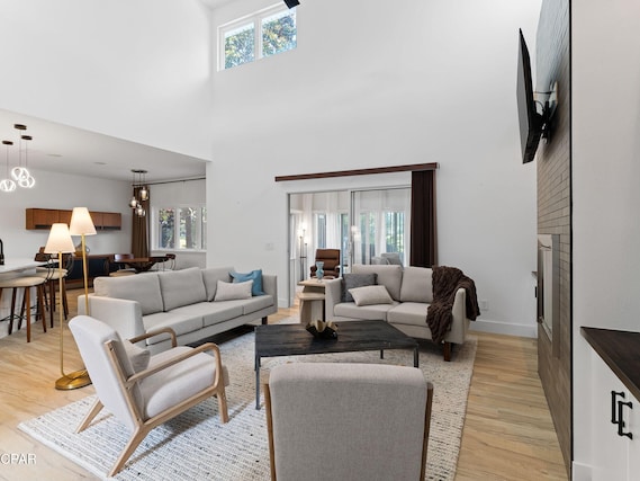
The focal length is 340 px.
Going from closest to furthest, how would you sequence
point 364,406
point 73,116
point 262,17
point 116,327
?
point 364,406 → point 116,327 → point 73,116 → point 262,17

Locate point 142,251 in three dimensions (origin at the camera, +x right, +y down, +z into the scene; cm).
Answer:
(-482, 30, 920)

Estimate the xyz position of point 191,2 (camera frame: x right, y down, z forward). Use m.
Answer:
(-2.46, -4.55, 6.52)

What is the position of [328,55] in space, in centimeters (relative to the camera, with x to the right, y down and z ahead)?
(15, -312, 580)

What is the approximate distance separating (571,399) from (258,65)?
22.0ft

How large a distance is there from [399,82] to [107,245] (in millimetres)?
8348

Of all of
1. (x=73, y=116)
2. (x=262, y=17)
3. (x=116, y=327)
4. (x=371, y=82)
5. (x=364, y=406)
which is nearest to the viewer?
(x=364, y=406)

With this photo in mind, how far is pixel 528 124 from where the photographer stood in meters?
2.14

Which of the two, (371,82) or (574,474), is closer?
(574,474)

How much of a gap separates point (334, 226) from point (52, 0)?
5.56m

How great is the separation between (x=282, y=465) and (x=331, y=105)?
5.46m

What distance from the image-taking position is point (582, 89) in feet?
5.69

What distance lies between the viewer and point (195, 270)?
447cm

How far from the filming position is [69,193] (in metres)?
8.27

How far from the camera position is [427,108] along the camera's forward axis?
5080mm

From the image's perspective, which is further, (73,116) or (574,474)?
(73,116)

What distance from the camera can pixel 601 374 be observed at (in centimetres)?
163

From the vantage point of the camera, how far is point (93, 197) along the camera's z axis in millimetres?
8806

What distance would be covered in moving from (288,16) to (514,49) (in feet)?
13.0

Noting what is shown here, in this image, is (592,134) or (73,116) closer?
(592,134)

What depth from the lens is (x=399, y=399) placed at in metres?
1.24

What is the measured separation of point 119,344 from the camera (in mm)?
1872

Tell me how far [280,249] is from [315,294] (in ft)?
5.93
